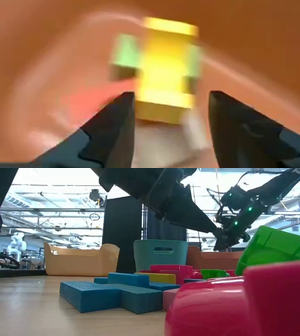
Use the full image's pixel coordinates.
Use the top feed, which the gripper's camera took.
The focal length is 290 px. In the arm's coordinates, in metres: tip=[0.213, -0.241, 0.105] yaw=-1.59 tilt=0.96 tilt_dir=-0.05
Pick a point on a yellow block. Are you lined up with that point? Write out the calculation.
Yellow block: at (167, 70)
Going straight down, the gripper lands at: (152, 162)
Gap right in the image ≈ 0.007 m
Gap up in the image ≈ 0.050 m
Image right, in the arm's axes = (cos(yaw), sin(yaw)) = (cos(-1.59), sin(-1.59)) = (-0.019, -1.000)
Image up, in the arm's axes = (-sin(yaw), cos(yaw)) = (1.000, -0.019)
Move = gap right * image right + gap up * image up = 0.007 * (-0.019, -1.000) + 0.050 * (1.000, -0.019) = (0.050, -0.008) m
Target = tip + move = (0.213, -0.241) + (0.050, -0.008) = (0.263, -0.249) m
Distance to move = sqrt(0.050^2 + (-0.008)^2) = 0.051 m
Lined up (within 0.02 m)? 0.051 >= 0.02, so no
